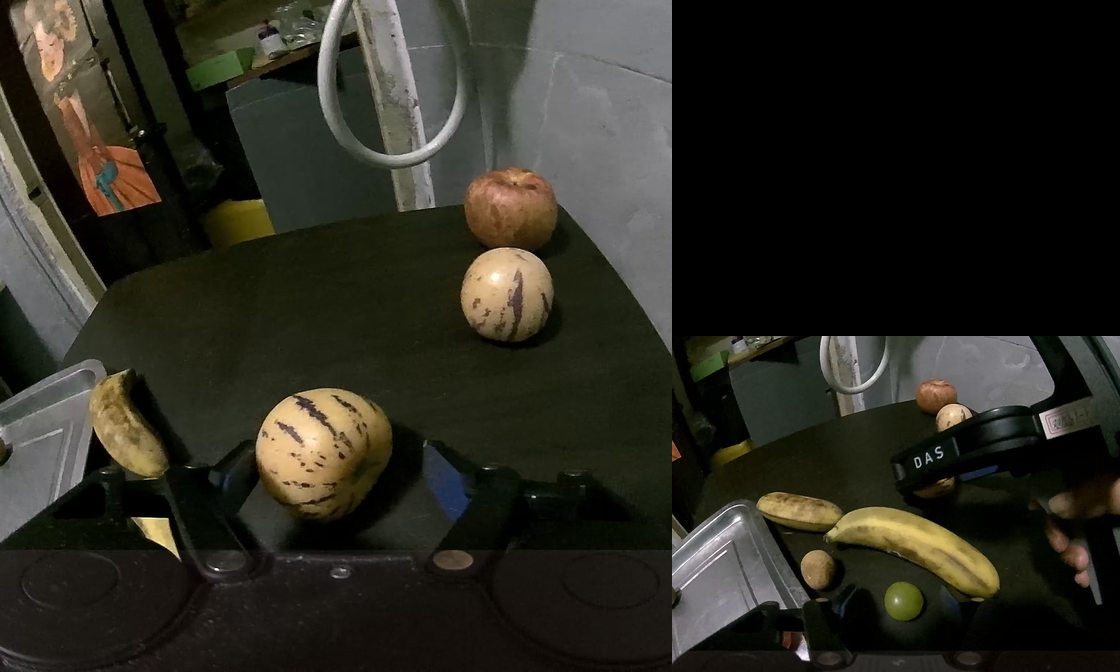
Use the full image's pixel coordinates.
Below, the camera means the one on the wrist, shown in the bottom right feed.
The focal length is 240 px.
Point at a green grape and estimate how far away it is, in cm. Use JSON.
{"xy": [903, 600], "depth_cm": 14.9}
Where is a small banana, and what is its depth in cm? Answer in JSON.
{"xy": [799, 511], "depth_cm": 19.3}
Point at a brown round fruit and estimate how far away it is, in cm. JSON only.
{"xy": [818, 569], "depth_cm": 16.4}
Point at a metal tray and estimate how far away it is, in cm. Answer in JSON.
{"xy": [720, 559], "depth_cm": 19.9}
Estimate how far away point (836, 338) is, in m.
0.462
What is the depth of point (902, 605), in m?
0.149
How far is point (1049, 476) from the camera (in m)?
0.108
